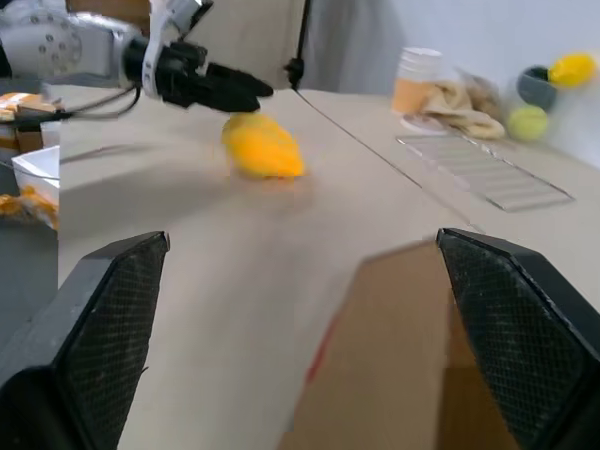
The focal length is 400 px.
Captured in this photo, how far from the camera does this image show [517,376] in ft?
0.23

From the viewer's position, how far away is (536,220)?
45.3 centimetres

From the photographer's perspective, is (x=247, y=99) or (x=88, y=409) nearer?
(x=88, y=409)

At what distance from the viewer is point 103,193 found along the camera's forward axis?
37.0 cm

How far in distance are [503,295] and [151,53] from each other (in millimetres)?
379

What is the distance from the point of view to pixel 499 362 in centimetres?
7.7

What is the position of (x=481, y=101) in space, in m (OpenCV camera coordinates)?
(0.342, -0.234, 0.749)

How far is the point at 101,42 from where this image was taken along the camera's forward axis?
14.04 inches

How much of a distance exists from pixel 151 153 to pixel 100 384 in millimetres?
430

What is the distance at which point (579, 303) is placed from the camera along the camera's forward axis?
6.5 centimetres

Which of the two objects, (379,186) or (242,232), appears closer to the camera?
(242,232)

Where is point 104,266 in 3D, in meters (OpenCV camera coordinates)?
(-0.036, 0.008, 0.071)

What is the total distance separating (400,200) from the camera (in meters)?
0.45

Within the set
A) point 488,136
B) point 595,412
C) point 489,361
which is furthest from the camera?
point 488,136

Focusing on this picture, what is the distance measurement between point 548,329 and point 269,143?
0.38 m

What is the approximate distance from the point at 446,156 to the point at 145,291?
57.9 centimetres

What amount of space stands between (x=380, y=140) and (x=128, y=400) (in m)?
0.58

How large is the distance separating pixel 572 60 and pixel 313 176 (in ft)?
1.71

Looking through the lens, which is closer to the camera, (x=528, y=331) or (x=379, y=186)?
(x=528, y=331)

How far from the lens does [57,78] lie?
0.36 metres

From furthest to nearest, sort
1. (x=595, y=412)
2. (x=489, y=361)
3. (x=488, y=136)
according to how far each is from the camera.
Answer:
(x=488, y=136) > (x=489, y=361) > (x=595, y=412)

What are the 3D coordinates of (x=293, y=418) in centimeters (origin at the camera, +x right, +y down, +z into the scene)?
(-0.4, 10.1, 20.5)

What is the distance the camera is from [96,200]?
359mm
